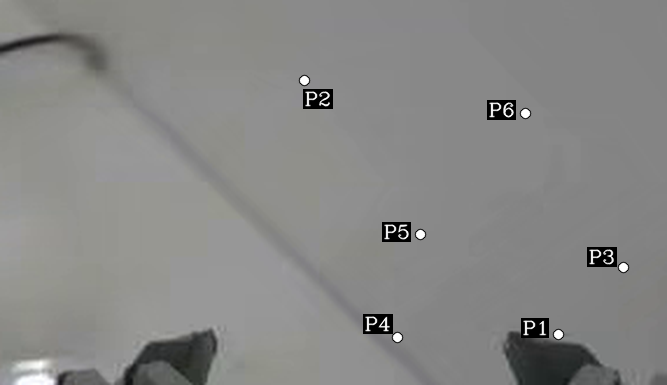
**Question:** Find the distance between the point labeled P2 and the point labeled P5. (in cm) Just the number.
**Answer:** 13.2

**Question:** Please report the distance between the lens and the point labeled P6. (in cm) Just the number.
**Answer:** 47.6

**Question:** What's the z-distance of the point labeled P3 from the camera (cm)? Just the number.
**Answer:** 46.7

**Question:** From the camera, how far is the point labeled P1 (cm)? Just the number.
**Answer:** 49.9

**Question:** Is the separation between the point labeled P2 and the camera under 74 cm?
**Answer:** yes

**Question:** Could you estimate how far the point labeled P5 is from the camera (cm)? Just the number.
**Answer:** 52.7

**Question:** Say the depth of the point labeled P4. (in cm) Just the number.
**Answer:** 53.7

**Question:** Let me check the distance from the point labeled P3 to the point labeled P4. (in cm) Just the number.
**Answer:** 15.9

